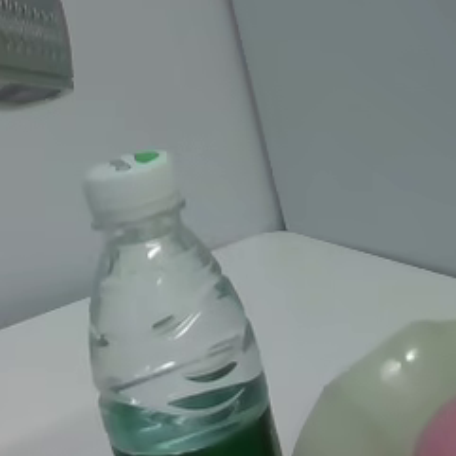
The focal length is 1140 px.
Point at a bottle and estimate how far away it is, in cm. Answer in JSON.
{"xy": [178, 377], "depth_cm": 39.1}
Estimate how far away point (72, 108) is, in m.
0.851
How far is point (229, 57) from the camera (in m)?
0.890
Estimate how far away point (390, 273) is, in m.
0.760
